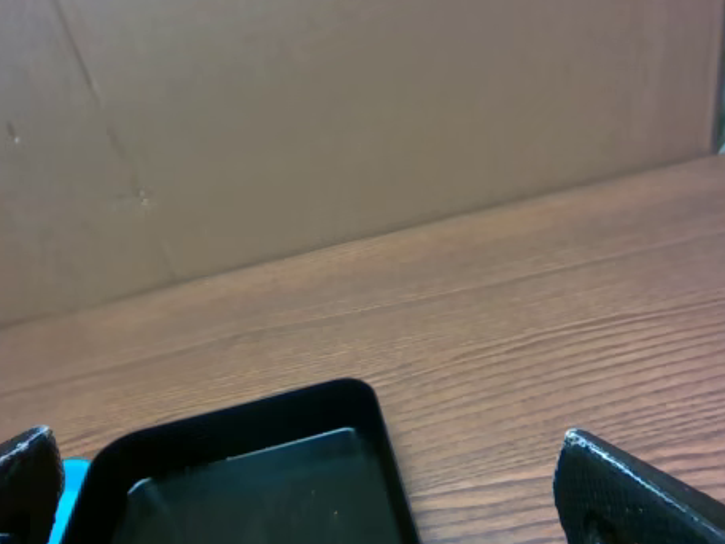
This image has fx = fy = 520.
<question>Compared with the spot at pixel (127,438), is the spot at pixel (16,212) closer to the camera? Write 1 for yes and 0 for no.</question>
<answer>0</answer>
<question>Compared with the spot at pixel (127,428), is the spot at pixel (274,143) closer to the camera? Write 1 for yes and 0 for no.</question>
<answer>0</answer>
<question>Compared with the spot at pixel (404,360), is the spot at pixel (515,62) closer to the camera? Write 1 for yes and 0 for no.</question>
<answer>0</answer>
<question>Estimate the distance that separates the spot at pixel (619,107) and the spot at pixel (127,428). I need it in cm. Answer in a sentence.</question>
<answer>I get 59.7 cm.</answer>
